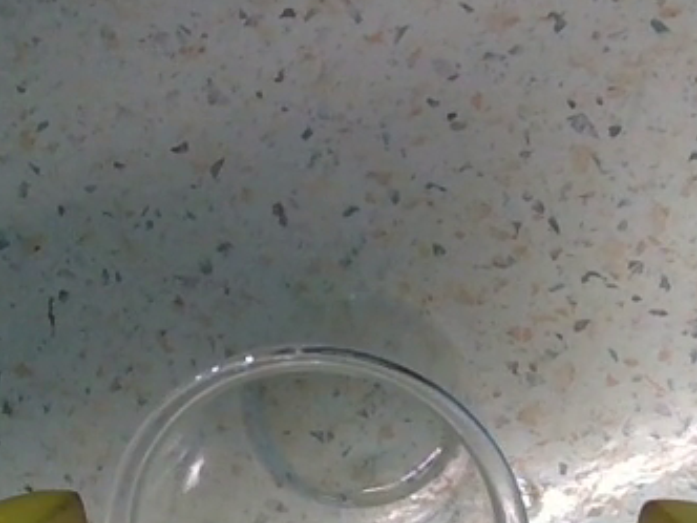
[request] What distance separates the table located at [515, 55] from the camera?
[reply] The distance between the lens and the table located at [515, 55] is 0.141 metres.
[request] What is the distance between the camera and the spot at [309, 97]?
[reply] The distance between the lens and the spot at [309, 97] is 0.145 metres.
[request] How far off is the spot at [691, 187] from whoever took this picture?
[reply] The picture puts the spot at [691, 187] at a depth of 0.141 metres.
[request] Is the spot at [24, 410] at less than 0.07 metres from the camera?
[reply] no
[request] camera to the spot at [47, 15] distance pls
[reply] Measured from the camera, the spot at [47, 15] is 0.148 metres away.
